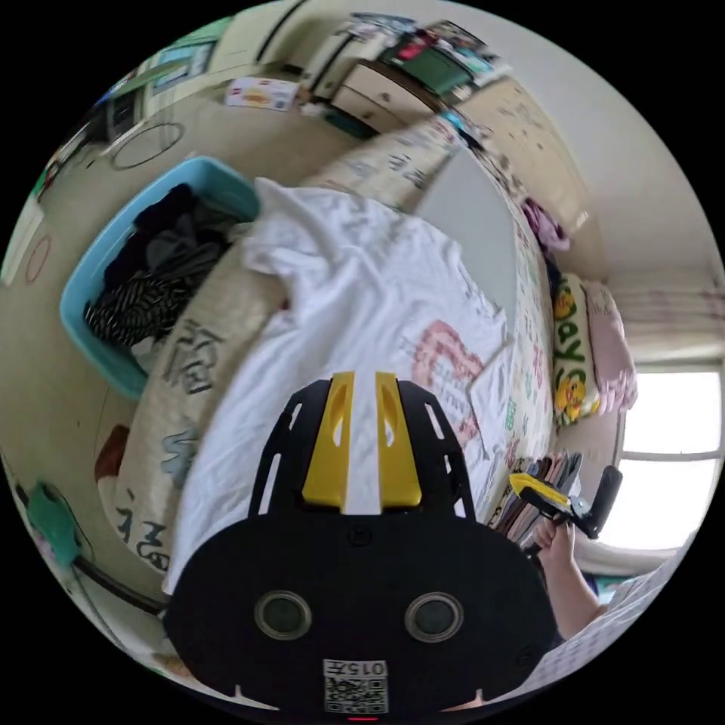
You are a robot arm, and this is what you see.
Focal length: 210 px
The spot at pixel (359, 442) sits 0.243 meters from the camera.
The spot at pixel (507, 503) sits 0.574 meters from the camera.
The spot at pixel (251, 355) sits 0.209 meters from the camera.
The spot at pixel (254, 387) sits 0.205 meters from the camera.
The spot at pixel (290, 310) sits 0.237 meters from the camera.
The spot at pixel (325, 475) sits 0.067 meters from the camera.
